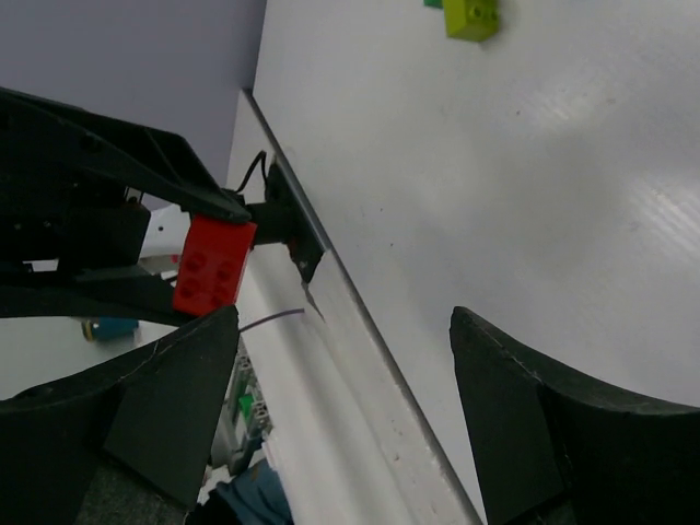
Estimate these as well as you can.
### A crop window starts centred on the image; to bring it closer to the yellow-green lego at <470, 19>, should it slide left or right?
right

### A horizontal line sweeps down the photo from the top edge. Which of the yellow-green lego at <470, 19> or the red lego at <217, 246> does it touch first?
the yellow-green lego

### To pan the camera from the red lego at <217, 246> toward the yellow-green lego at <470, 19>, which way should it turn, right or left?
right

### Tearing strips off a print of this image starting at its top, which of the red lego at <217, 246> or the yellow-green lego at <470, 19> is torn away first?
the yellow-green lego

